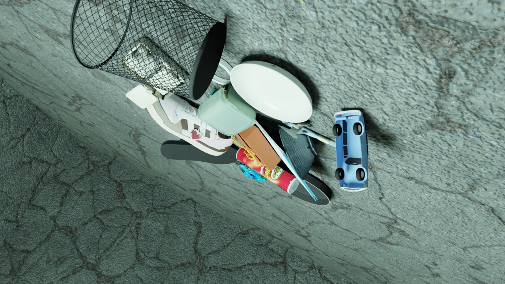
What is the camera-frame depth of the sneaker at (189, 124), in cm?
105.1
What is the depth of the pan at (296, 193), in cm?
121.2
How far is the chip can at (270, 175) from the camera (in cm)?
111.0
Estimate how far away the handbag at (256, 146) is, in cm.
102.7
